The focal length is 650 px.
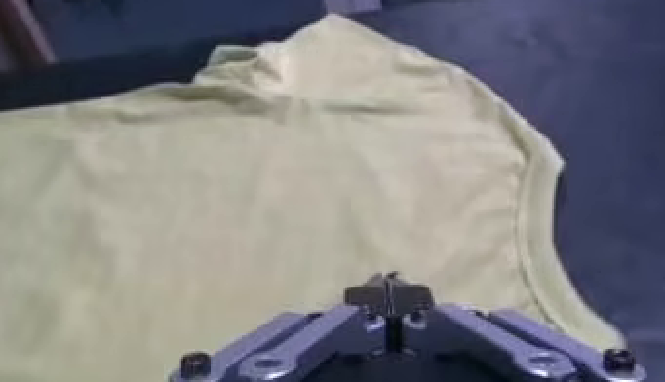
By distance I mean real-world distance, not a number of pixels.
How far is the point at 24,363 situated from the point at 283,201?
0.545 ft

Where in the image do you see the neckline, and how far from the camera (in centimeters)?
(531, 190), 36.9 centimeters

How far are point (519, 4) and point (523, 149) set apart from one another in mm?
217

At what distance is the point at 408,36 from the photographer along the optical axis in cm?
56.0

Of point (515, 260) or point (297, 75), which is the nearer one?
point (515, 260)

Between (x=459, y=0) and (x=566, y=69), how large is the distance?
162 millimetres

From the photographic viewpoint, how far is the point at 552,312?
299 millimetres

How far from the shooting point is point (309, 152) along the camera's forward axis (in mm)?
448

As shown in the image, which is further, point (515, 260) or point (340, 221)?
point (340, 221)

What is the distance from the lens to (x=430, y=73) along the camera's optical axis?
0.501 meters

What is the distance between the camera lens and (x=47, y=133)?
55.4cm

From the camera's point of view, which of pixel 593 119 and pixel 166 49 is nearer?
pixel 593 119

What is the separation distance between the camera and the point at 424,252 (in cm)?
35.1

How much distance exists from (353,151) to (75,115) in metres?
0.273

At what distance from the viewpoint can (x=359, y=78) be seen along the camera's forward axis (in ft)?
1.705

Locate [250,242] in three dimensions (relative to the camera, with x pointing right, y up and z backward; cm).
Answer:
(-4.8, -3.0, -38.6)

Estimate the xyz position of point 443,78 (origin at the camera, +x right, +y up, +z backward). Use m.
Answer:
(0.086, 0.087, -0.492)

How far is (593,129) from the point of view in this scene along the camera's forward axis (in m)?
0.403
